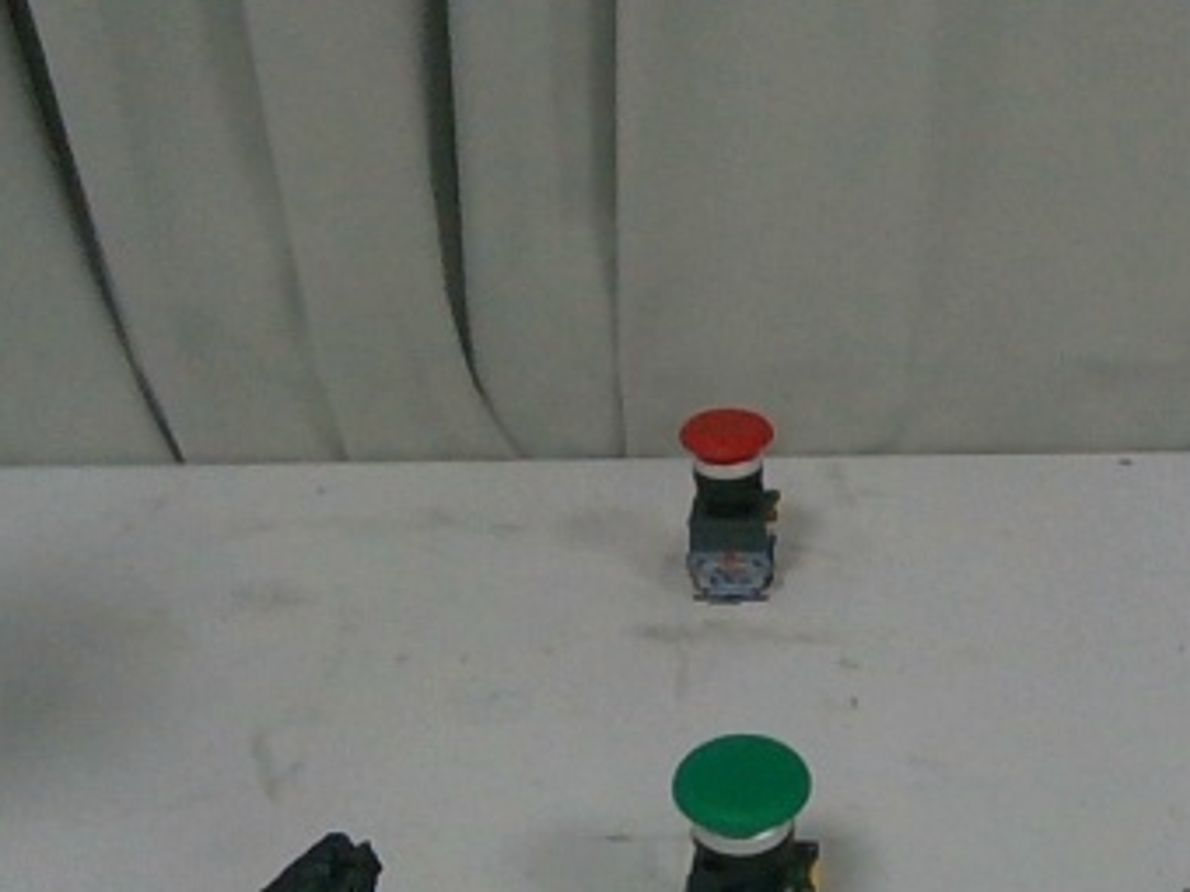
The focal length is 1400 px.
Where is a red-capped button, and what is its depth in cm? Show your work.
Position in the image: (729, 439)
Endpoints: (680, 439), (771, 439)
Apparent size = 771 - 680 = 91 px
Actual size: about 3.7 cm
Distance = focal length * actual size / apparent size = 1400 * 3.7 / 91 = 56.9 cm
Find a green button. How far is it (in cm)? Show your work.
Position in the image: (740, 788)
Endpoints: (673, 787), (810, 787)
Apparent size = 810 - 673 = 137 px
Actual size: about 3.8 cm
Distance = focal length * actual size / apparent size = 1400 * 3.8 / 137 = 38.8 cm
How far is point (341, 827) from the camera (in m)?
0.482
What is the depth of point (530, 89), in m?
0.579
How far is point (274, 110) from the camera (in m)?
0.579
